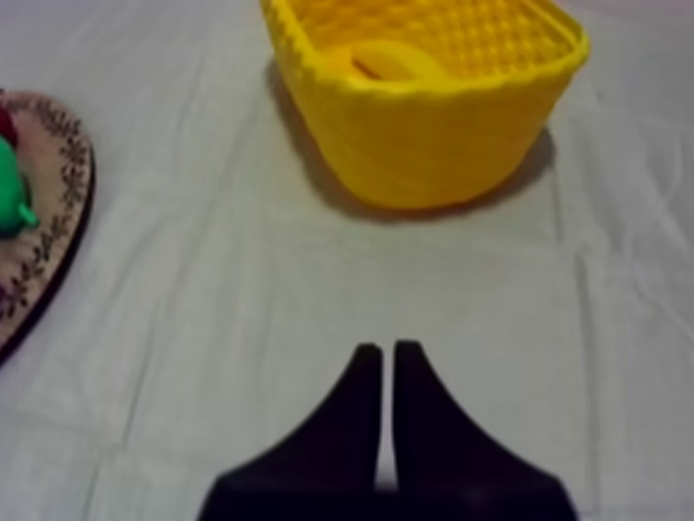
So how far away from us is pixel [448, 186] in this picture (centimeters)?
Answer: approximately 31.2 cm
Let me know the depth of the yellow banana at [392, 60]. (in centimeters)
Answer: approximately 42.7 cm
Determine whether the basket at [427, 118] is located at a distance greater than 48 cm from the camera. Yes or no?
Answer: no
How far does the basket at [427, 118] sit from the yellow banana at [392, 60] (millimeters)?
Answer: approximately 195 mm
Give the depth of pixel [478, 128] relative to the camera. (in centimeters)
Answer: approximately 27.1 cm
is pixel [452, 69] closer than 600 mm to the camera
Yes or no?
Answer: yes
